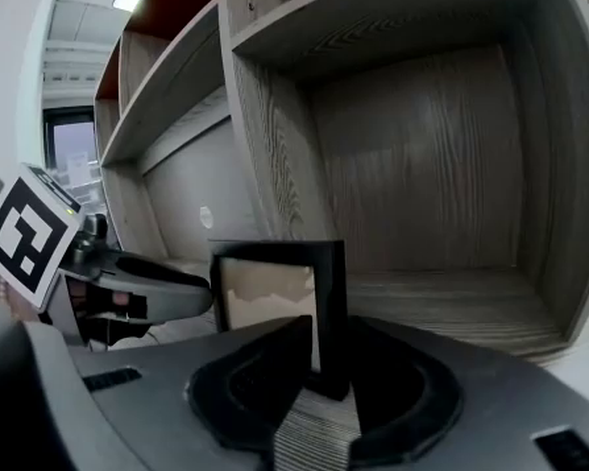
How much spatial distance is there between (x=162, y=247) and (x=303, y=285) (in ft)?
2.245

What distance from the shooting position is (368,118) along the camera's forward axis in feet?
0.668

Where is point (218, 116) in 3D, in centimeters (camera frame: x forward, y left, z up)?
(31.2, 14.1, 20.3)

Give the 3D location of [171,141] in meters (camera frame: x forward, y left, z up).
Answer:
(0.410, 0.292, 0.208)

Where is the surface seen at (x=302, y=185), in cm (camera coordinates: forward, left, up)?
(21.3, -0.8, 5.5)

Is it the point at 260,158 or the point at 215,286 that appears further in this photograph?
the point at 215,286

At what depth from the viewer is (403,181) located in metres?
0.210

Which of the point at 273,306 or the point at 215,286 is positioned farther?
the point at 215,286

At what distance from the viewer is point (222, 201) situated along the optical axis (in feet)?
1.318

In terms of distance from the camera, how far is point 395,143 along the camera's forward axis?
0.198 metres

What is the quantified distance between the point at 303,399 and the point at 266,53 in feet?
0.932

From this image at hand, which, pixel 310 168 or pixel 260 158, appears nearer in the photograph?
pixel 260 158

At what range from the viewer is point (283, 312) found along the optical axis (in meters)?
0.137

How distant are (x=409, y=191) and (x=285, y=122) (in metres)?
0.165

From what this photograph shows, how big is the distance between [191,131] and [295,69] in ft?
0.932

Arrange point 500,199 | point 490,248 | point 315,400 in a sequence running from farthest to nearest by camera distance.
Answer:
1. point 490,248
2. point 500,199
3. point 315,400

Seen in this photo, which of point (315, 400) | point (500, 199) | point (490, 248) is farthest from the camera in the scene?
point (490, 248)

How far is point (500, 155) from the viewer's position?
0.442 feet

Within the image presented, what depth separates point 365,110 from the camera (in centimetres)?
20.1

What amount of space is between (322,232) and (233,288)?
12.9 cm

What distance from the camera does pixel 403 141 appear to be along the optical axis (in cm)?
19.2

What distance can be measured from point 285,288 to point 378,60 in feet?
0.822

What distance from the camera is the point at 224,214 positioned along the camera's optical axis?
41.1 centimetres
